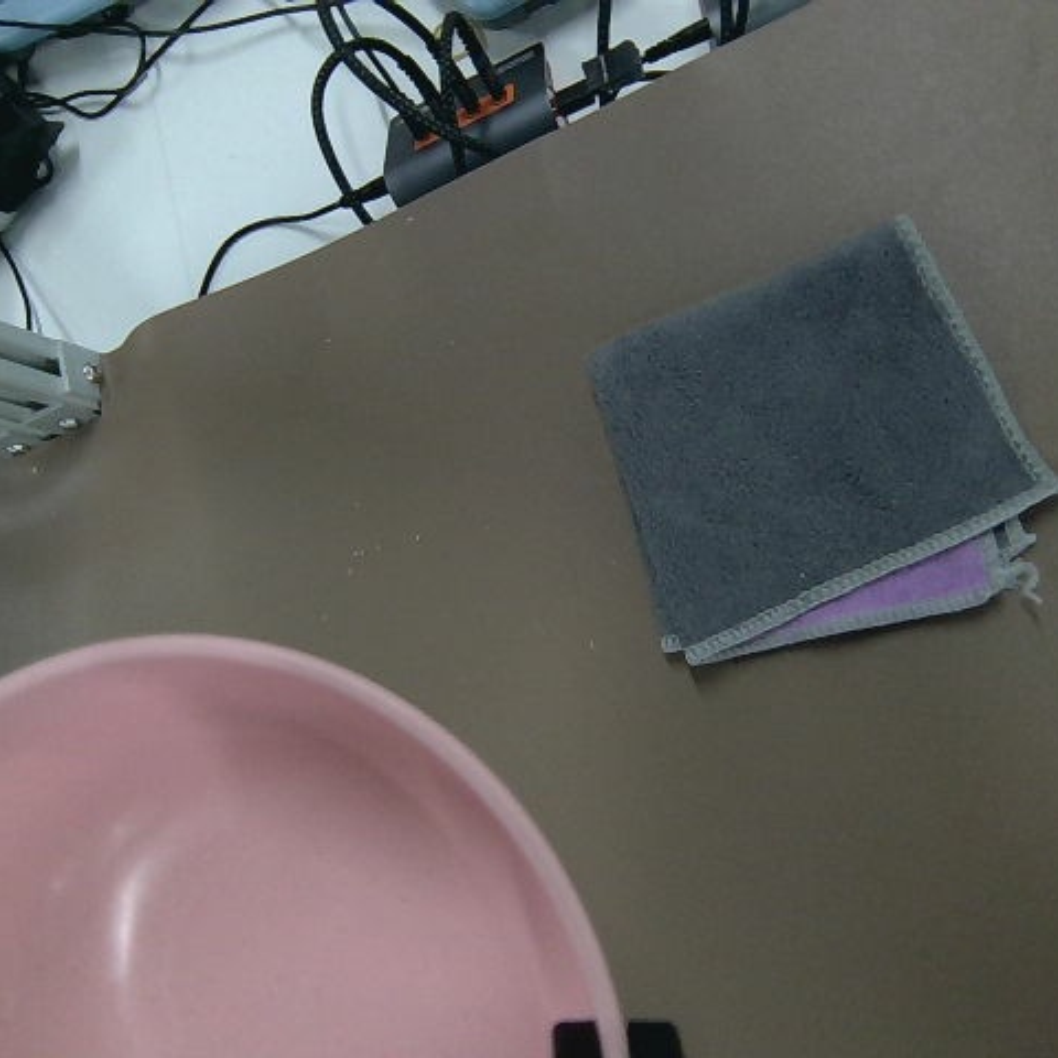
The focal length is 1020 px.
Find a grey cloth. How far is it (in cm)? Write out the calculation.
Pixel: (816, 435)
Edges: (635, 514), (979, 351)
Span in the image = √((979 - 635)² + (514 - 351)²) = 381 px
Physical span ≈ 12.5 cm
Depth = focal length · physical span / span in the image = 1020 · 12.5 / 381 = 33.5 cm
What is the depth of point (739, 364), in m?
0.36
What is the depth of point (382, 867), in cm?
18.7
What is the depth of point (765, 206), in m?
0.37
